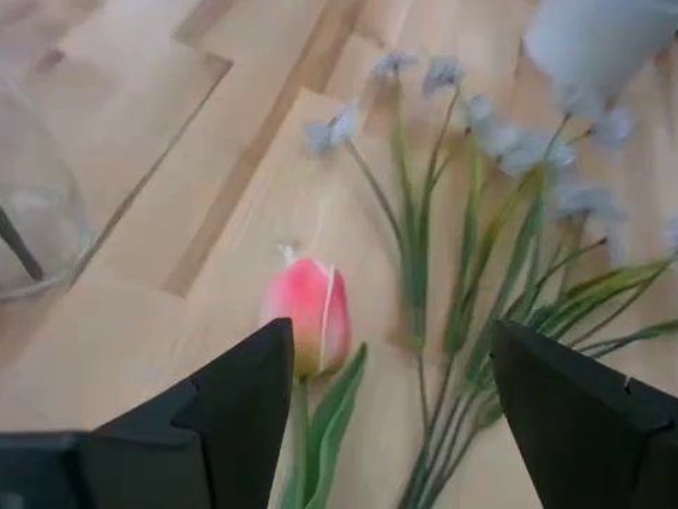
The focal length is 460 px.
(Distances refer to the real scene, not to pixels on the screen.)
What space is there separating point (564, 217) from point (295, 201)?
15.7 cm

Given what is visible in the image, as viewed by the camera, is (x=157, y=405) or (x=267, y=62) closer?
(x=157, y=405)

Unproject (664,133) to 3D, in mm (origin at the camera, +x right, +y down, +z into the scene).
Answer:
(254, -94, 347)

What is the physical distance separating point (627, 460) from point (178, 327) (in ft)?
0.575

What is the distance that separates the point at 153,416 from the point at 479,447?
0.170 metres

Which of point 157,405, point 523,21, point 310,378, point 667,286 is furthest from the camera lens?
point 523,21

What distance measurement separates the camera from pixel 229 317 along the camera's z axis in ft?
0.670

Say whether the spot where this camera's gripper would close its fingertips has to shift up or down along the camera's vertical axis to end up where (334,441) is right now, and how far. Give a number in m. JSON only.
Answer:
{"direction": "down", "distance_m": 0.054}

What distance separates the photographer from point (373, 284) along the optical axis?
0.739ft

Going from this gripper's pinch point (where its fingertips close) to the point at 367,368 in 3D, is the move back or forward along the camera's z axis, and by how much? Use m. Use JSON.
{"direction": "forward", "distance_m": 0.095}

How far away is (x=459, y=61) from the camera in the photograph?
34.1 cm

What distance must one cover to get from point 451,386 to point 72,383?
0.157 m

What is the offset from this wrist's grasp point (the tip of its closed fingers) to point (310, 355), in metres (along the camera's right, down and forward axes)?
(-0.025, 0.019, 0.070)

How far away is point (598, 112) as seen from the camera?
0.339 m

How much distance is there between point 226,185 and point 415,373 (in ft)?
0.438

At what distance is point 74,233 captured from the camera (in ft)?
0.687

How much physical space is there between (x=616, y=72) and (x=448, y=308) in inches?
9.61

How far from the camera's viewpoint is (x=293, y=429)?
182 mm

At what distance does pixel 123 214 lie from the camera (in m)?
0.220

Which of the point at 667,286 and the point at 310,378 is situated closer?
the point at 310,378

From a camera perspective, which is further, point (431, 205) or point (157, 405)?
point (431, 205)

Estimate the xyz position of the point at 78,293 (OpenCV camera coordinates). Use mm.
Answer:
(-111, 17, 197)

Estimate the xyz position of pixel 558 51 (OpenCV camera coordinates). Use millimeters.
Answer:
(163, -151, 334)

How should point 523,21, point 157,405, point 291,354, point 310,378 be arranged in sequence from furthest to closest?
point 523,21, point 310,378, point 291,354, point 157,405

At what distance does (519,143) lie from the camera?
0.871 ft

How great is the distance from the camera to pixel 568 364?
0.255 feet

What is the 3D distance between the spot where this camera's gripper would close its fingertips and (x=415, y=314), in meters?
0.113
